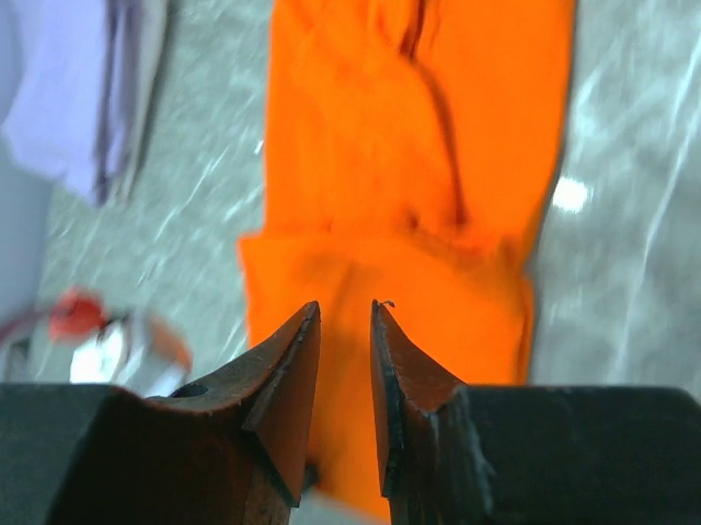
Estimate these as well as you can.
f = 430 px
[request] I need to line up with the orange cloth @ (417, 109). How far sideways in centimetres? Leave out the unit. Count right as positive.
[reply] +3.7
[request] Along the approach direction, how far is the orange cloth past the fingertips in centimetres? Leave out the unit.
[reply] 13.5
